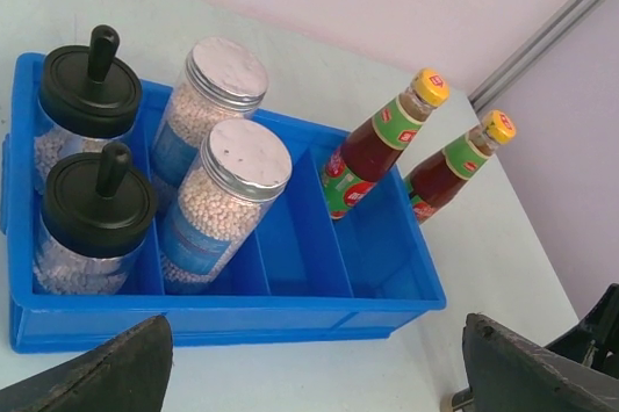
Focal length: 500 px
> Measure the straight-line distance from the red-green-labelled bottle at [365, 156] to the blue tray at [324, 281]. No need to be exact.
Roughly 12cm
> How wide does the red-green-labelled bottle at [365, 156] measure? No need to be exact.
Roughly 4cm
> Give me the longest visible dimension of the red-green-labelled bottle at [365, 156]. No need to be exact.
Roughly 16cm
